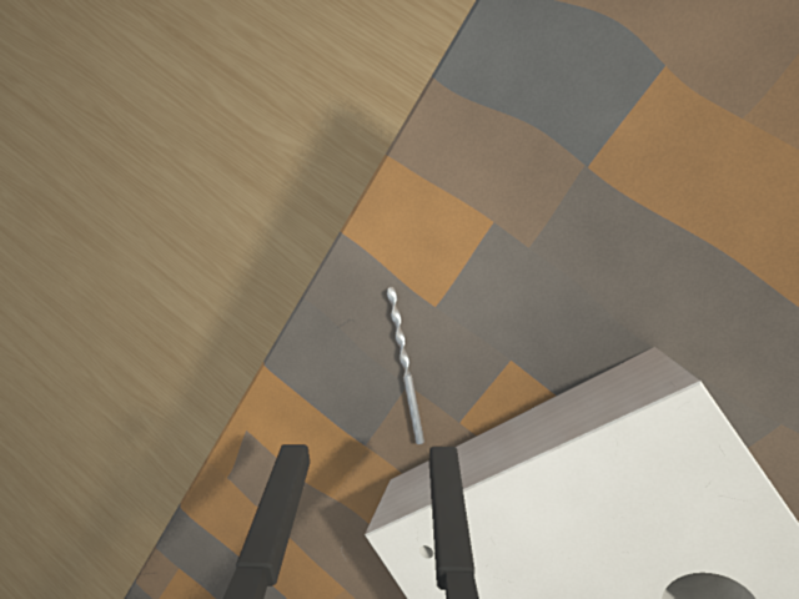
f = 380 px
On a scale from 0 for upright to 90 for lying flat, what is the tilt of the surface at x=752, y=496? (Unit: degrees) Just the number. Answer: 90
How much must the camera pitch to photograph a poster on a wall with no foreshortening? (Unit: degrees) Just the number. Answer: 72
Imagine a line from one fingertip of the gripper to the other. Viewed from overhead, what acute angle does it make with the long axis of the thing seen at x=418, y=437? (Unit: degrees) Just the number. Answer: 79
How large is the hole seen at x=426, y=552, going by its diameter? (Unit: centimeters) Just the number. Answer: 0.5
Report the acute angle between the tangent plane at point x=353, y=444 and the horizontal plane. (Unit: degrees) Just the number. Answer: 0
